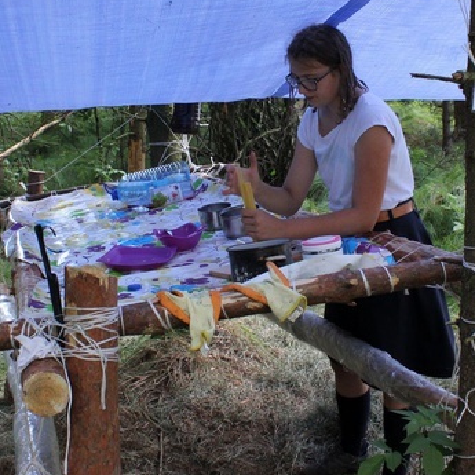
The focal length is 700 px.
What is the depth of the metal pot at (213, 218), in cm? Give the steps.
Endpoints: (200, 206), (229, 206)
Actual size ≈ 12.7 cm
Apparent size = 229 − 200 = 29 px
Distance = focal length × actual size / apparent size = 700 × 12.7 / 29 = 306.6 cm
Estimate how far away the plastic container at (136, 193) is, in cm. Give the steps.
Endpoints: (117, 194), (152, 194)
Actual size ≈ 18.5 cm
Apparent size = 152 − 117 = 35 px
Distance = focal length × actual size / apparent size = 700 × 18.5 / 35 = 370.0 cm
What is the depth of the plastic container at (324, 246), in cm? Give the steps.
Endpoints: (301, 249), (342, 242)
Actual size ≈ 13.5 cm
Apparent size = √((342 − 301)² + (249 − 242)²) = 42 px
Distance = focal length × actual size / apparent size = 700 × 13.5 / 42 = 225.0 cm
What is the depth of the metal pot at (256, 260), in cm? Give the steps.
Endpoints: (228, 259), (294, 247)
Actual size ≈ 21.2 cm
Apparent size = √((294 − 228)² + (259 − 247)²) = 67 px
Distance = focal length × actual size / apparent size = 700 × 21.2 / 67 = 221.5 cm
